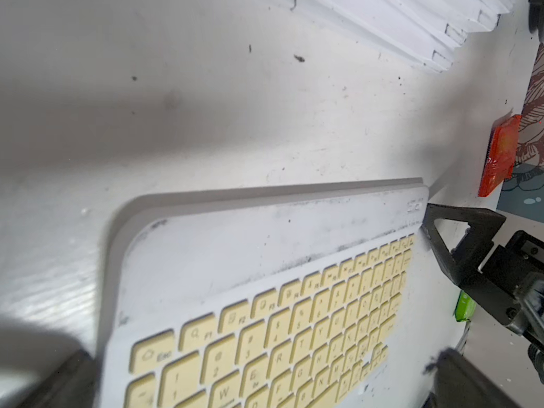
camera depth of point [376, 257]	22.7 cm
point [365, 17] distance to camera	13.2 cm
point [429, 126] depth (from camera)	25.4 cm
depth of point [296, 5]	11.3 cm
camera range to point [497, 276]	30.2 cm
